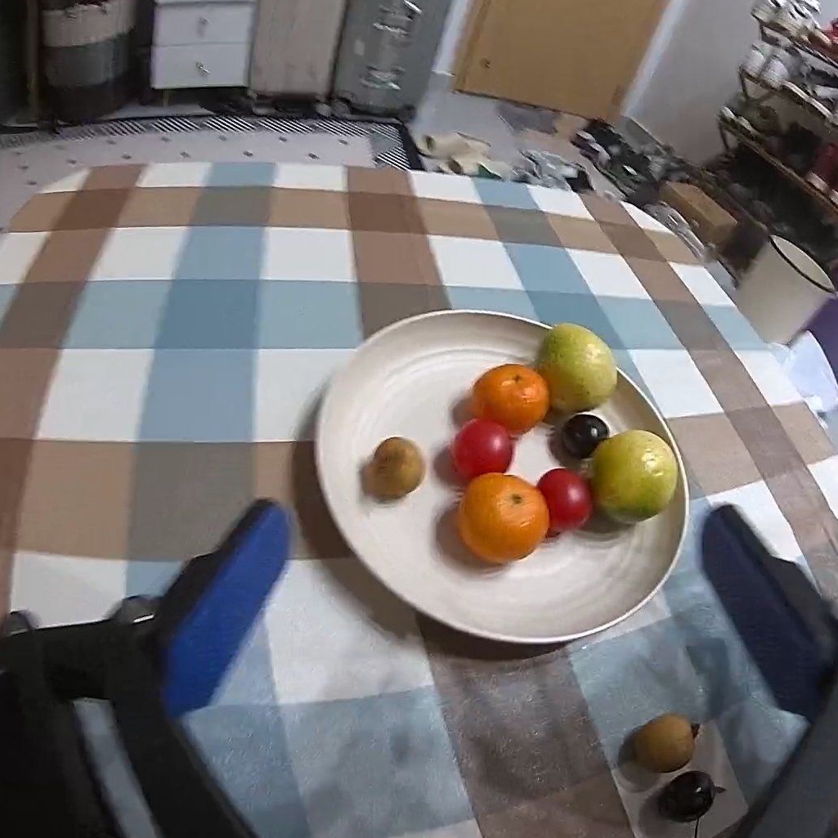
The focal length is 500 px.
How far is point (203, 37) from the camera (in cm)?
116.6
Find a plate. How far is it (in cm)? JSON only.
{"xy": [410, 381], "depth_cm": 28.0}
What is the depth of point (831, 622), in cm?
6.3
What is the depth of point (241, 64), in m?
1.30
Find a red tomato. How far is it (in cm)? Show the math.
Pixel: (482, 447)
Edges: (452, 455), (512, 441)
Apparent size = sqrt((512 - 452)^2 + (455 - 441)^2) = 62 px
True size: about 3.0 cm
Depth = focal length * true size / apparent size = 500 * 3.0 / 62 = 24.2 cm
